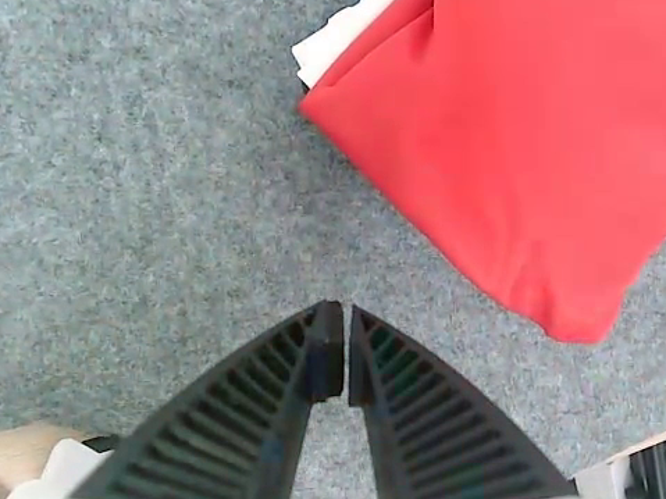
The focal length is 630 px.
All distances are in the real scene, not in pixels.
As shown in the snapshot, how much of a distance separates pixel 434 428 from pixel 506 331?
0.220m

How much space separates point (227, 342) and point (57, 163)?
95 mm

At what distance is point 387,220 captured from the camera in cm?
28.6

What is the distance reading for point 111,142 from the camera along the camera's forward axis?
10.02 inches

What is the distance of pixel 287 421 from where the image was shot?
0.105m

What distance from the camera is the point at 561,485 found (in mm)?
84

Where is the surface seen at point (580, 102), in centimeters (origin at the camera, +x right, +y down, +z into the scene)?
(9.2, -5.5, 22.5)

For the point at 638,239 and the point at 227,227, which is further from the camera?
the point at 227,227

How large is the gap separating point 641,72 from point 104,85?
0.207 meters

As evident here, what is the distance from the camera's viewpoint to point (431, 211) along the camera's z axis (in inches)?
9.24

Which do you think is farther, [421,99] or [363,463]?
[363,463]

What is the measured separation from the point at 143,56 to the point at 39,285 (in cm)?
9.8

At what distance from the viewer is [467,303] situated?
29.9 centimetres

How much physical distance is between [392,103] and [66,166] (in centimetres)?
12.9

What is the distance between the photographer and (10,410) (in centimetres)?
25.2

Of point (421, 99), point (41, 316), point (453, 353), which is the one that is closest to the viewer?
point (421, 99)

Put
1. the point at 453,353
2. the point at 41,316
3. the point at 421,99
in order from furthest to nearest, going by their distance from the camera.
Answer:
1. the point at 453,353
2. the point at 41,316
3. the point at 421,99

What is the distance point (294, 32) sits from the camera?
27.0cm

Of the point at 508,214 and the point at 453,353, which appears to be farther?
the point at 453,353

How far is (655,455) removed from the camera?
100.3 cm

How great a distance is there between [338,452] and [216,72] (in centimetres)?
16.8

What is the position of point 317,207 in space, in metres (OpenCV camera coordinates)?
(-0.007, -0.018, 0.276)

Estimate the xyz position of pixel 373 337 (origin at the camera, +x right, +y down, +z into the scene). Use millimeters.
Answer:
(8, 17, 124)
